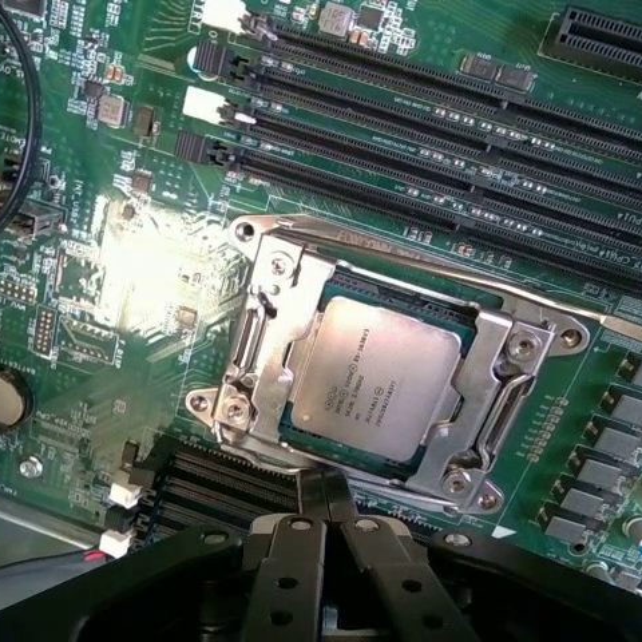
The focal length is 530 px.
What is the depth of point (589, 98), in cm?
12.5
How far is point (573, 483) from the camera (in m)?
0.150
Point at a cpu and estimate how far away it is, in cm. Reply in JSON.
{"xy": [381, 375], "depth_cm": 14.6}
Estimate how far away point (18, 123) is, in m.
0.149
